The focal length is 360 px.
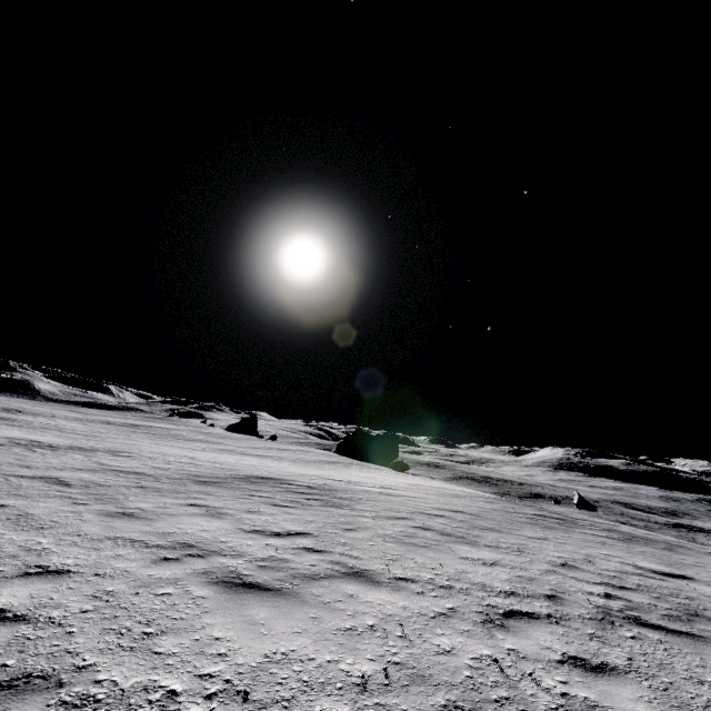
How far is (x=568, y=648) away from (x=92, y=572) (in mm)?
5672

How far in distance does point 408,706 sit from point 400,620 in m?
1.43

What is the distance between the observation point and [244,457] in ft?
102

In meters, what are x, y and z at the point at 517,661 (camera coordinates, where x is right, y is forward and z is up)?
(1.63, 3.59, -3.09)

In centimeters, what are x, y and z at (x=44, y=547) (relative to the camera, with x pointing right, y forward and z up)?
(-436, 499, -269)

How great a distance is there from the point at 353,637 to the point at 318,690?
0.92 m

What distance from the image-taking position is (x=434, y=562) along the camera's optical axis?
648 cm

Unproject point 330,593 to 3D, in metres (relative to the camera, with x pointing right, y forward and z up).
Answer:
(-0.32, 4.61, -3.09)

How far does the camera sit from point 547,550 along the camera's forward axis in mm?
8922

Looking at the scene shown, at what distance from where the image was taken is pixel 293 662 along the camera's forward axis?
10.2 feet

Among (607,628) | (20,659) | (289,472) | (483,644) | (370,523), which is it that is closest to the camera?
(20,659)

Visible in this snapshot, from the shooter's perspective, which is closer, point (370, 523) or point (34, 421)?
point (370, 523)

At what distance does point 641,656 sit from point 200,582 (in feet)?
17.4

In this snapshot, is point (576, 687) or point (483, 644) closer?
point (576, 687)

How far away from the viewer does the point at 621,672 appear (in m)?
3.68

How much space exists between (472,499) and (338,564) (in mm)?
16778

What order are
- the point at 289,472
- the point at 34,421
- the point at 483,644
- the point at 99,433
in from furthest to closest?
1. the point at 34,421
2. the point at 99,433
3. the point at 289,472
4. the point at 483,644

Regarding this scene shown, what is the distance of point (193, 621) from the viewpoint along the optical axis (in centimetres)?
356

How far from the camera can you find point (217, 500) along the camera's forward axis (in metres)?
9.83

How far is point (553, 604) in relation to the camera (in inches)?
206

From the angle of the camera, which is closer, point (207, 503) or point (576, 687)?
point (576, 687)

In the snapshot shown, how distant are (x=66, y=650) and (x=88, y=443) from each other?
2846 cm

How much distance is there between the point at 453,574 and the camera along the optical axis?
5.95 metres
